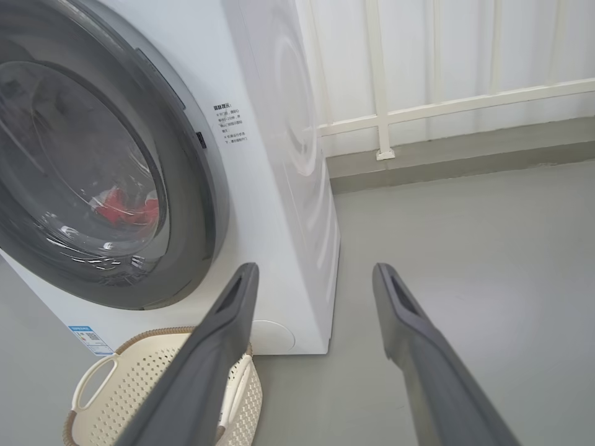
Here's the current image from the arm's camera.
Between point (x=561, y=118) and point (x=533, y=244), the greater distance from the camera belongs to point (x=561, y=118).
The z-distance from the camera to the white railing at pixel (x=467, y=100) is 110.2 cm.
In this image, the depth of point (x=322, y=364) is roughly 56.6 cm.
From where the picture was taken, point (x=288, y=191) is about 43.8 cm away.
The distance from the camera to point (x=302, y=103) comes out to 59.2 cm.
In the real scene, the white railing at pixel (x=467, y=100) and point (x=288, y=191) are separated by 99.5 cm, point to point.
Straight-line distance, point (x=322, y=364) to point (x=561, y=118): 131.6 cm.
As the crow flies, point (x=304, y=244) to point (x=39, y=288) is 54.2 cm.
